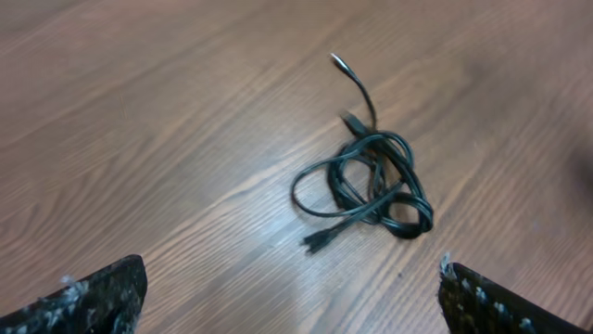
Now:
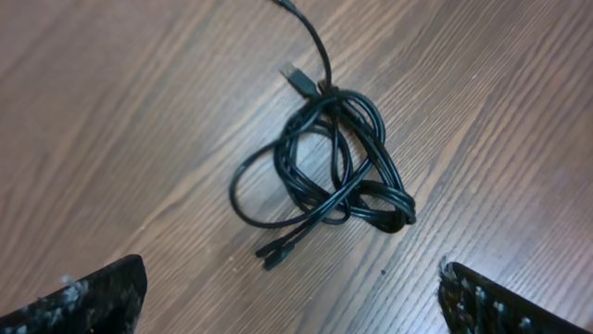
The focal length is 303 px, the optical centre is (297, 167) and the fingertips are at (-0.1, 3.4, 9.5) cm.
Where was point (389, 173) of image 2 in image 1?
[416, 189]
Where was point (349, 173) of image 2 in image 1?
[383, 190]
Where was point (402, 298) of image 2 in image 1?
[413, 299]
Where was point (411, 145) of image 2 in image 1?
[427, 183]
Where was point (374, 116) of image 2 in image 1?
[408, 151]
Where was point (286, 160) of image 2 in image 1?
[336, 173]
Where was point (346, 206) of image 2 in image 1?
[378, 214]
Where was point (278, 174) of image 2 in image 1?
[328, 184]
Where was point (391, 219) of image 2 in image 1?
[412, 228]
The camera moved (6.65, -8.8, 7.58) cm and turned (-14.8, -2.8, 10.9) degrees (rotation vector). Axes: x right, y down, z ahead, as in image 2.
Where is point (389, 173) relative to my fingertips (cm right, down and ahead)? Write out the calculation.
In image 1: (416, 189)
Lens distortion: small
Corrected for the turn = (416, 189) rotated by (14.8, 2.8, -10.9) degrees = (431, 84)
Disparity in y = 84 − 173 = -89 px
Pixels from centre = 84 − 167 = -83 px
Depth = (focal length × move down − pixels from centre × move ahead) ÷ disparity = (303 × (-8.8) − (-83) × 7.58) ÷ (-89) = (-2666.4 − (-629.14)) ÷ (-89) = -2037.26 ÷ (-89) = 22.9 cm
Right of the camera = (x − centre x) × depth ÷ focal length = (389 − 297) × 22.9 ÷ 303 = 7.0 cm
Down from the camera = (y − centre y) × depth ÷ focal length = (173 − 167) × 22.9 ÷ 303 = 0.5 cm
From the fingertips = (right, down, depth) − fingertips = (7.0, 0.5, 22.9) − (-0.1, 3.4, 9.5) = (7.1, -2.9, 13.4) cm
Would closing now pinch that exact spot? no
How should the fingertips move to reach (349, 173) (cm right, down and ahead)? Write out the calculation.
In image 1: (383, 190)
Lens distortion: small
Corrected for the turn = (383, 190) rotated by (14.8, 2.8, -10.9) degrees = (397, 92)
Disparity in y = 92 − 173 = -81 px
Pixels from centre = 92 − 167 = -75 px
Depth = (focal length × move down − pixels from centre × move ahead) ÷ disparity = (303 × (-8.8) − (-75) × 7.58) ÷ (-81) = (-2666.4 − (-568.5)) ÷ (-81) = -2097.9 ÷ (-81) = 25.9 cm
Right of the camera = (x − centre x) × depth ÷ focal length = (349 − 297) × 25.9 ÷ 303 = 4.4 cm
Down from the camera = (y − centre y) × depth ÷ focal length = (173 − 167) × 25.9 ÷ 303 = 0.5 cm
From the fingertips = (right, down, depth) − fingertips = (4.4, 0.5, 25.9) − (-0.1, 3.4, 9.5) = (4.5, -2.9, 16.4) cm
Would closing now pinch that exact spot? no
